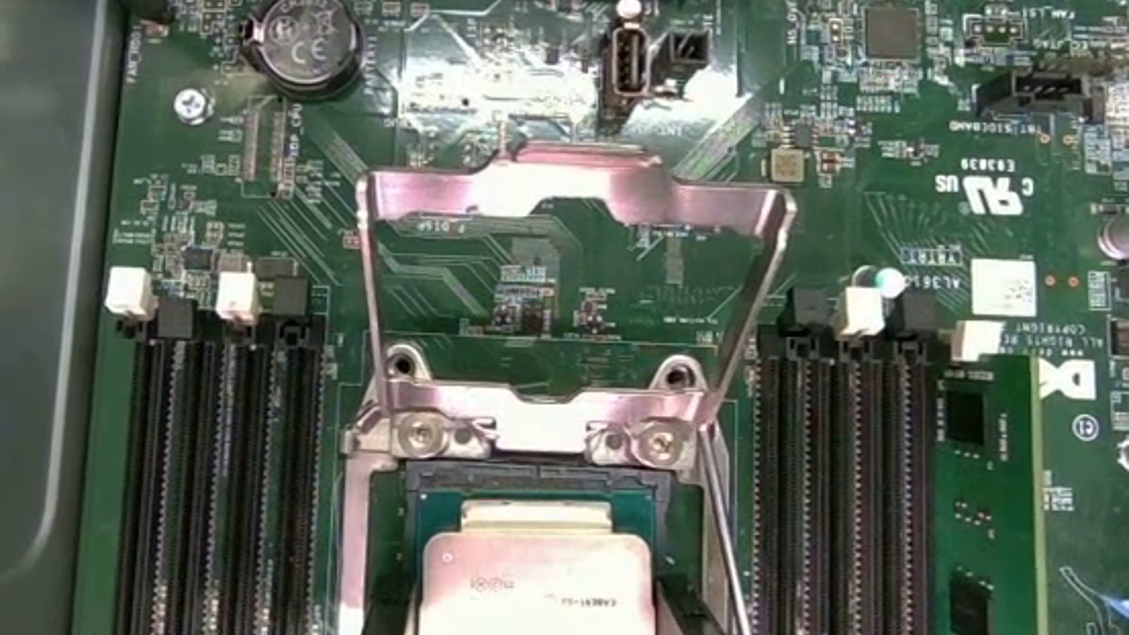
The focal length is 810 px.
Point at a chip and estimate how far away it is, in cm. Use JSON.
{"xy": [891, 25], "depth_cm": 17.0}
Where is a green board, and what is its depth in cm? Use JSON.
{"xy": [482, 27], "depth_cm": 17.1}
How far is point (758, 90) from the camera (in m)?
0.169
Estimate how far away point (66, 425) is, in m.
0.157
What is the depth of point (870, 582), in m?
0.154
